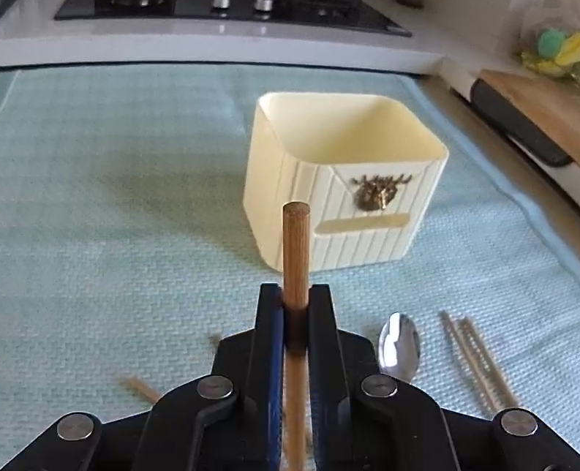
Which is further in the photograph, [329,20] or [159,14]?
[329,20]

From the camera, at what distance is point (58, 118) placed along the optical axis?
539 millimetres

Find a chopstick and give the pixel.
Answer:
(296, 255)

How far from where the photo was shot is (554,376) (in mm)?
365

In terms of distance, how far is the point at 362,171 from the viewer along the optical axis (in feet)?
1.147

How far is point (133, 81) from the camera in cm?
64.2

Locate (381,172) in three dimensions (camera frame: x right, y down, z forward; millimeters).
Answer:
(74, -50, 358)

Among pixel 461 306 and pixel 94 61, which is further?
pixel 94 61

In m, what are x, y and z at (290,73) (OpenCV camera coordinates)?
(0.000, -0.278, 0.745)

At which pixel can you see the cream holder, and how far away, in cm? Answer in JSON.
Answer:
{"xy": [342, 178], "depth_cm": 35.0}

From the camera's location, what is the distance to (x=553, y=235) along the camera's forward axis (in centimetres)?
53.2

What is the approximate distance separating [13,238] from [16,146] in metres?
0.168

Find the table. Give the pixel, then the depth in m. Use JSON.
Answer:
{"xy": [61, 226], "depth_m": 0.405}

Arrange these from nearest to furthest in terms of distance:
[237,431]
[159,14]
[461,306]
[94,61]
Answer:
[237,431], [461,306], [94,61], [159,14]

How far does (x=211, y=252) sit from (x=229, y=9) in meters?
0.599

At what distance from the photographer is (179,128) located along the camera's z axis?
1.880 feet

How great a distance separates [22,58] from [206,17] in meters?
0.348

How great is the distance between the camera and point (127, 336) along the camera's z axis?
337 mm

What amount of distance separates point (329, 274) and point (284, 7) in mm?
704

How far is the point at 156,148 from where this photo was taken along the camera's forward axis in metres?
0.530
